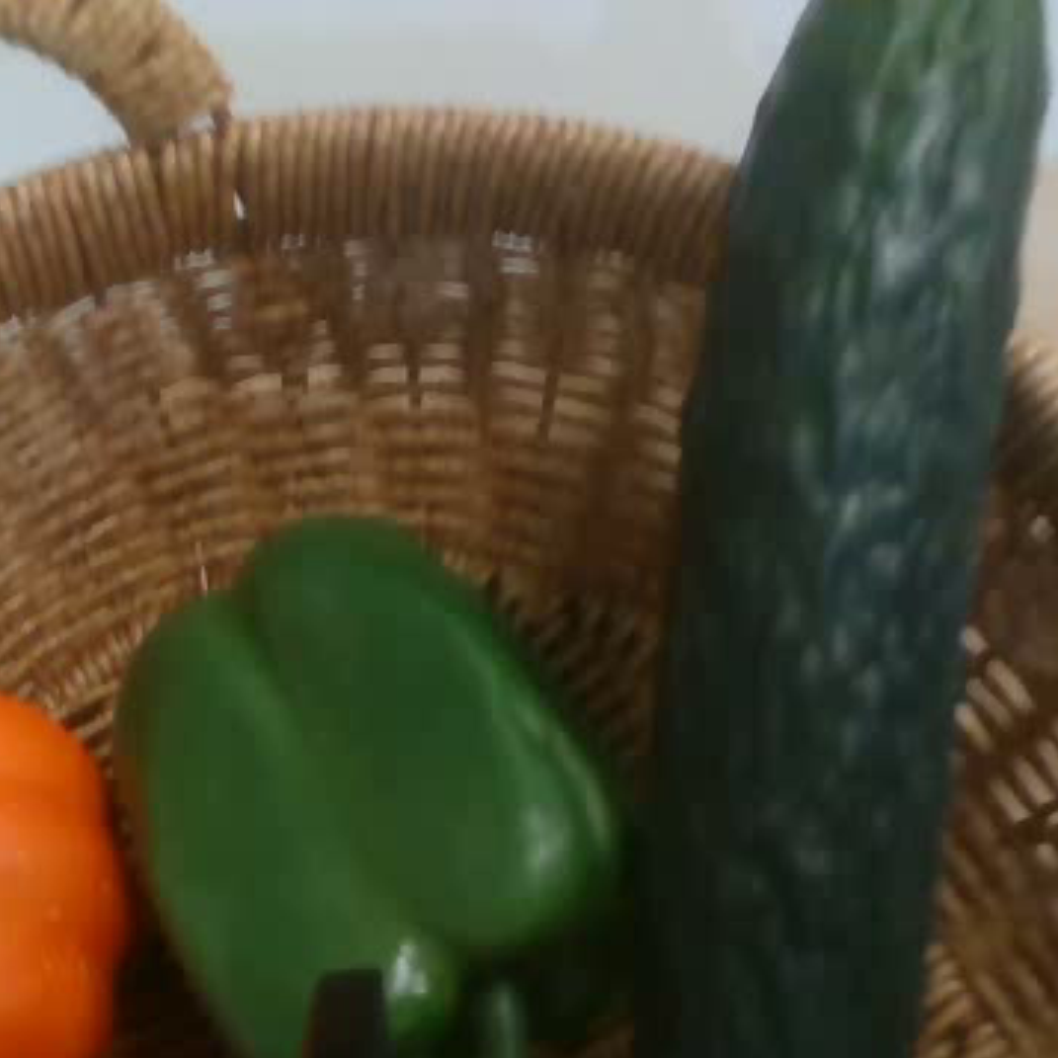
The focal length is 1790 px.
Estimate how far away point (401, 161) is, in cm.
26.4
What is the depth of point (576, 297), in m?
0.28
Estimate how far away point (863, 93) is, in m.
0.21
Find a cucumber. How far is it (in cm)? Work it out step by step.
Pixel: (863, 300)
Edges: (668, 625), (961, 665)
Span in pixels = √((961 - 668)² + (665 - 625)²) = 296 px
Physical span ≈ 3.4 cm
Depth = focal length × physical span / span in pixels = 1790 × 3.4 / 296 = 20.6 cm
